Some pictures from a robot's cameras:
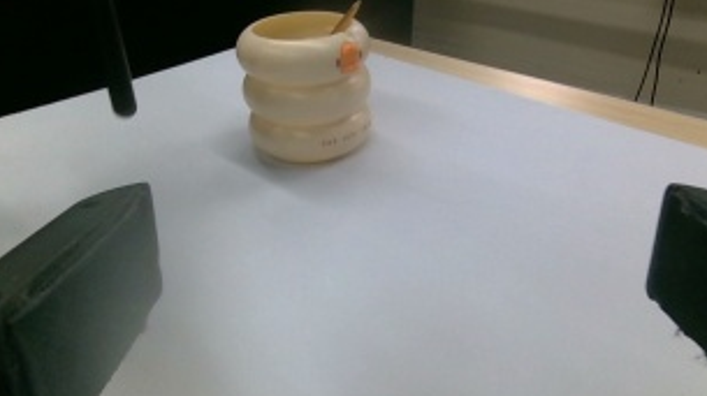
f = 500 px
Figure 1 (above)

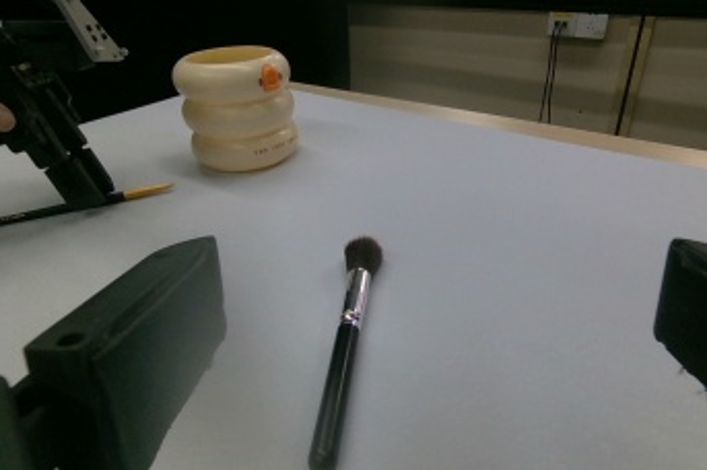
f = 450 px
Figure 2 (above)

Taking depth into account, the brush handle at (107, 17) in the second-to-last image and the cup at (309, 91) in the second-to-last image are sixteen centimetres apart.
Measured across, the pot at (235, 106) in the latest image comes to ten centimetres.
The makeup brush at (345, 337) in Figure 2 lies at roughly twenty-three centimetres from the camera.
